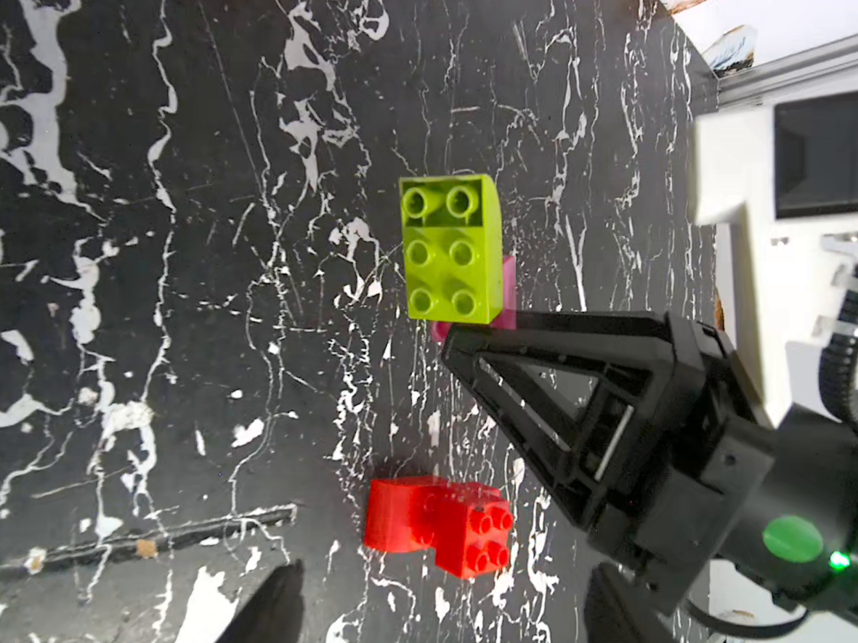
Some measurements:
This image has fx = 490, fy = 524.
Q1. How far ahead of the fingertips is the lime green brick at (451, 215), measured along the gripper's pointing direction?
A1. The forward distance from the fingertips along the approach axis to the lime green brick at (451, 215) is 3.7 in.

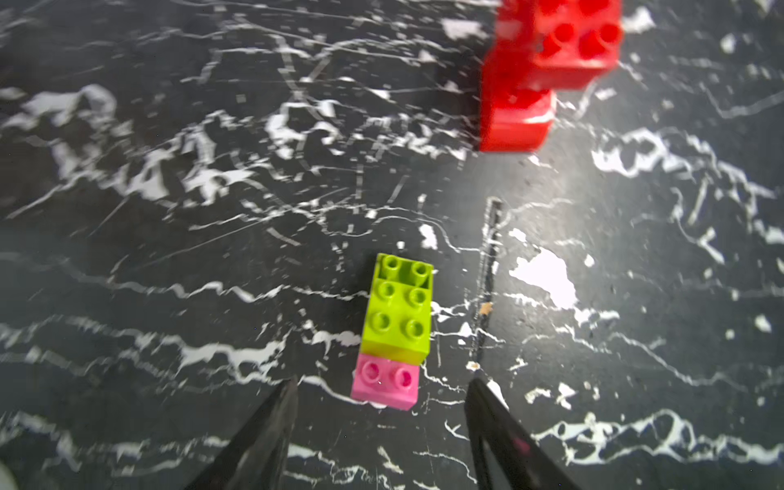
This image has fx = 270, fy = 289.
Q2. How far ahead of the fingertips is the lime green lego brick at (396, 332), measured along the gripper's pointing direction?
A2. The forward distance from the fingertips along the approach axis to the lime green lego brick at (396, 332) is 1.3 in.

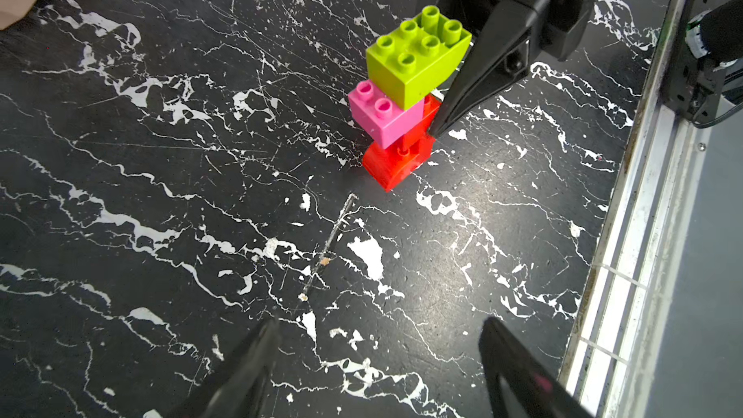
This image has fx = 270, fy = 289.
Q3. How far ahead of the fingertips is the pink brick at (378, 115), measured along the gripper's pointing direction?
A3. The forward distance from the fingertips along the approach axis to the pink brick at (378, 115) is 2.9 in.

